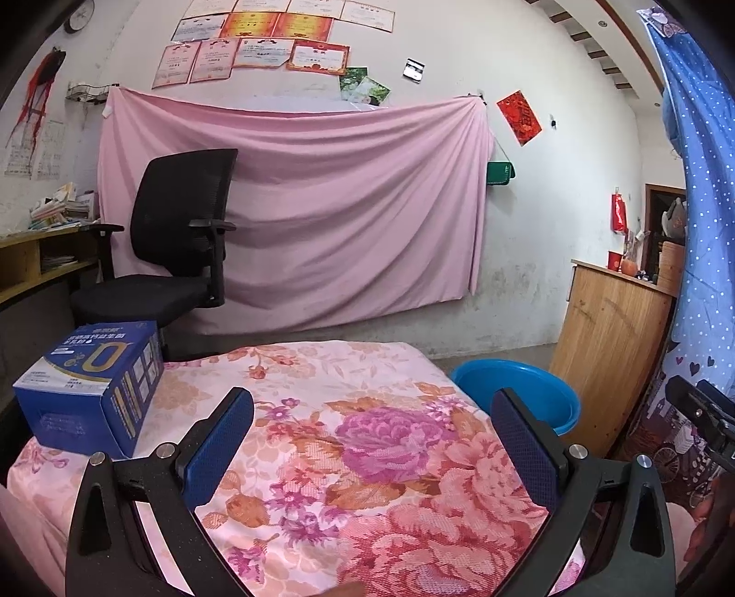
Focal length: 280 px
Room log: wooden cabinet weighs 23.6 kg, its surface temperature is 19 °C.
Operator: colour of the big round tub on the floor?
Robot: blue
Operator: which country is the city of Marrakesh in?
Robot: Morocco
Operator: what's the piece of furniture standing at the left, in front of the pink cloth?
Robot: It's a black office chair with armrests.
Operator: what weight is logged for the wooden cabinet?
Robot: The wooden cabinet is logged at 23.6 kg.
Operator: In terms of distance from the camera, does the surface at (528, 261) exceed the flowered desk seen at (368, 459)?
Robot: Yes.
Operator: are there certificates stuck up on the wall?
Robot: Yes, there's a group of them high on the wall.
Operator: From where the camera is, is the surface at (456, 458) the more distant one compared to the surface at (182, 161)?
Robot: No.
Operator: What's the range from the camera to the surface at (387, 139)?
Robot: Close to 108.2 cm.
